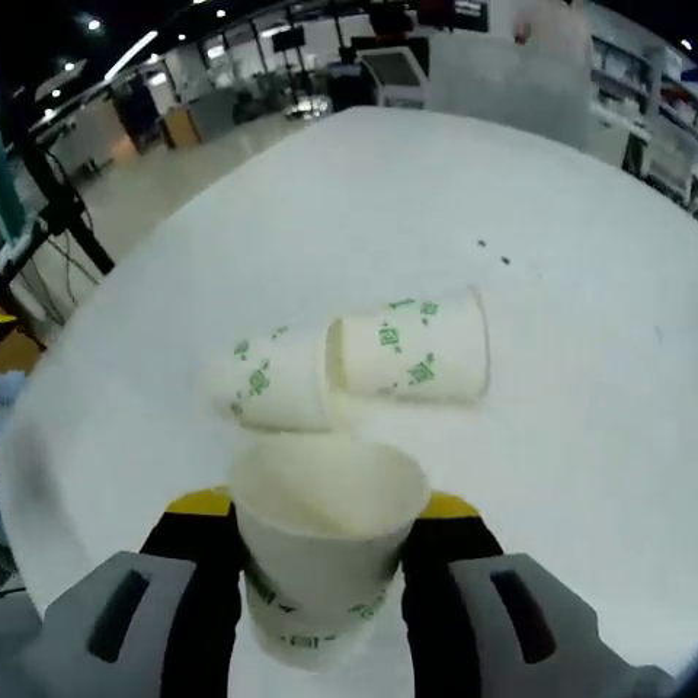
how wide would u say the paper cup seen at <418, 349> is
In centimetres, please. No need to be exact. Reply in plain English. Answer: Something like 6 cm.
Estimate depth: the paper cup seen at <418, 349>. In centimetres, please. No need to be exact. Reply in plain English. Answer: The camera is 16 cm from the paper cup seen at <418, 349>.
